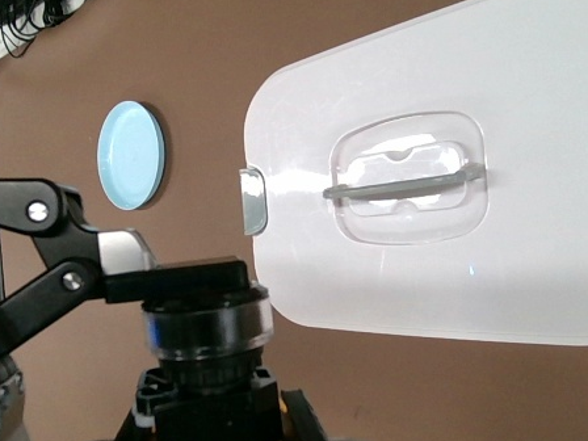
quick q: the spot at (521, 87) farther from cam than the spot at (273, 54)? -> No
How far apart, point to point, are the spot at (273, 54) and the spot at (21, 330)? Roughly is fine. -> Somewhere around 604 millimeters.
How much further from the lens than the spot at (21, 330) is the spot at (310, 361)? Roughly is fine. -> By about 533 millimeters.
the depth at the spot at (461, 57)? Roughly is fine. -> 366 millimeters.
How far away does the spot at (100, 344) sit from the point where this was shot? Roughly is fine. -> The camera is 954 millimeters from the spot at (100, 344).
Report the depth value at the spot at (345, 314). Roughly is fine. -> The spot at (345, 314) sits about 439 millimeters away.
